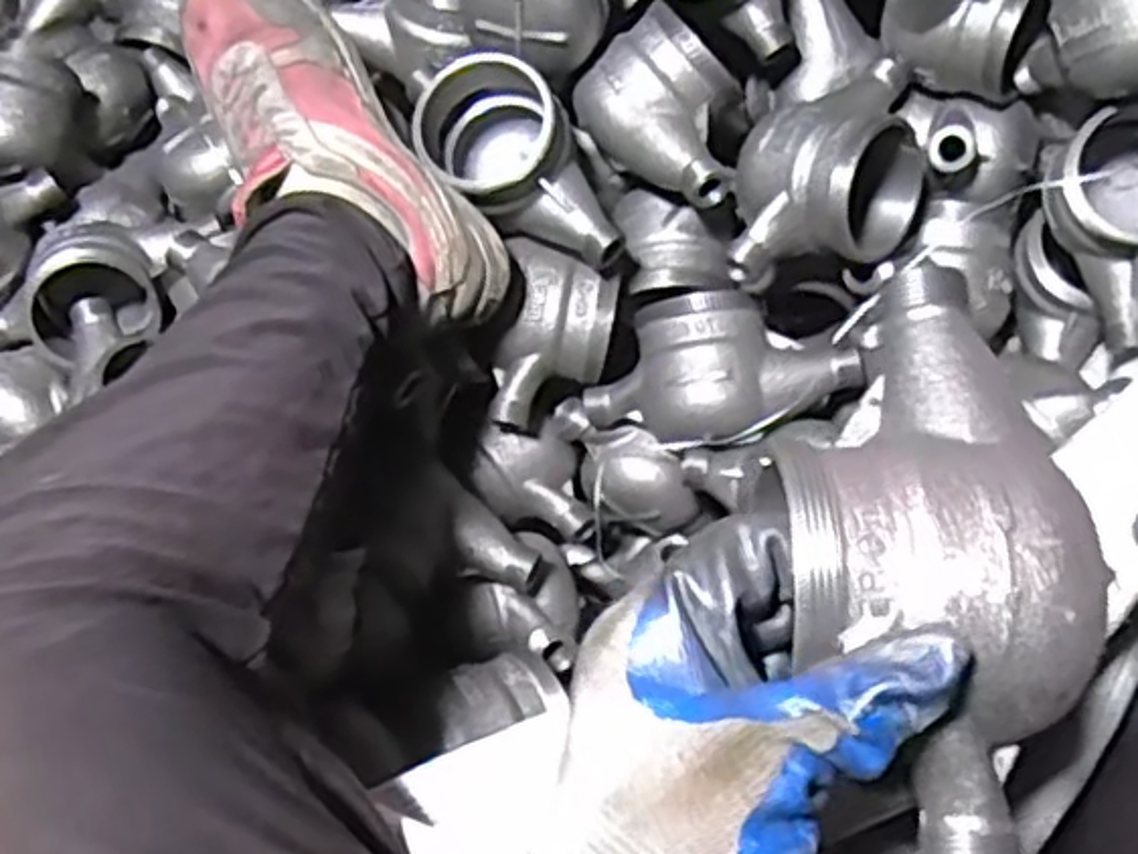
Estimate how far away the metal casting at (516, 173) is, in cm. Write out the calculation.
Edge pixels: (434, 76), (621, 243)
Actual size ≈ 13.8 cm
Apparent size = sqrt((621 - 434)^2 + (243 - 76)^2) = 251 px
Focal length ≈ 1150 px
Depth = focal length * actual size / apparent size = 1150 * 13.8 / 251 = 63.2 cm
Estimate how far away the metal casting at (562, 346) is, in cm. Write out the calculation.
Edge pixels: (542, 243), (521, 431)
Actual size ≈ 11.2 cm
Apparent size = sqrt((542 - 521)^2 + (431 - 243)^2) = 189 px
Depth = focal length * actual size / apparent size = 1150 * 11.2 / 189 = 68.1 cm
